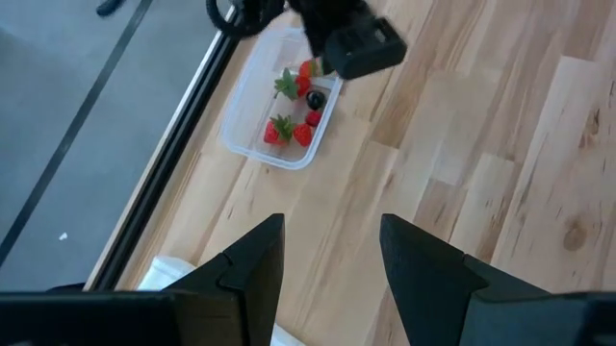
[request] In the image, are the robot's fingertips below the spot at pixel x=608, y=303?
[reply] Nope
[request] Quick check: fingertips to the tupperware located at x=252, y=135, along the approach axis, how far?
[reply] Approximately 0.319 m
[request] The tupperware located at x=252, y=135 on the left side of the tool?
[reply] Yep
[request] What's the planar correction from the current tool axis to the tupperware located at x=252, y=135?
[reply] 0.089 m left, then 0.037 m down
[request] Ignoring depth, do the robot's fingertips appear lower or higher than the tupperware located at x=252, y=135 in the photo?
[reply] Lower
